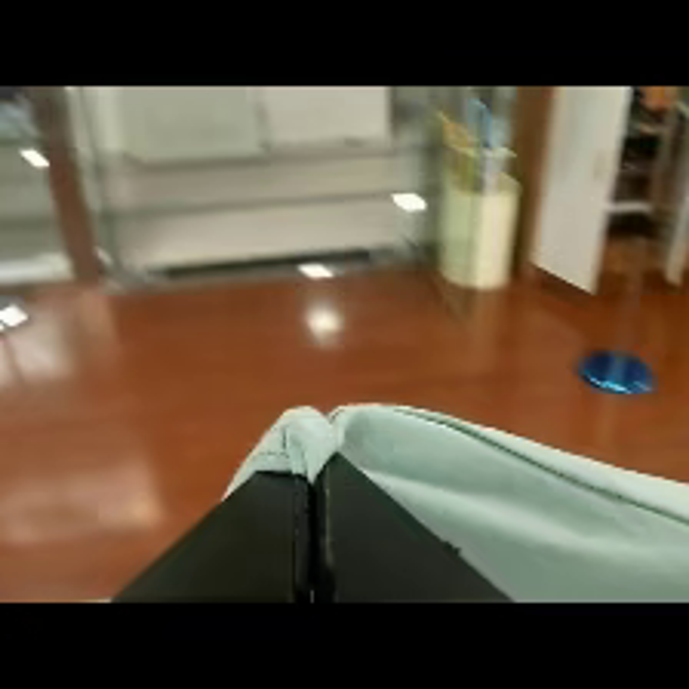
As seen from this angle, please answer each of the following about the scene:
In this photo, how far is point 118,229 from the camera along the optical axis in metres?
1.223

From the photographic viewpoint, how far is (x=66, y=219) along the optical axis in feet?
3.945

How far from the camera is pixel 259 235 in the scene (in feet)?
4.162

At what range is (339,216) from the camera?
50.01 inches

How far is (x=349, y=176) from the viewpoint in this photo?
4.053 ft

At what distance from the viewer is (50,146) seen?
1136 mm

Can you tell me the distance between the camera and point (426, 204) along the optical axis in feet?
4.167

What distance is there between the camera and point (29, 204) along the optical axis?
46.69 inches
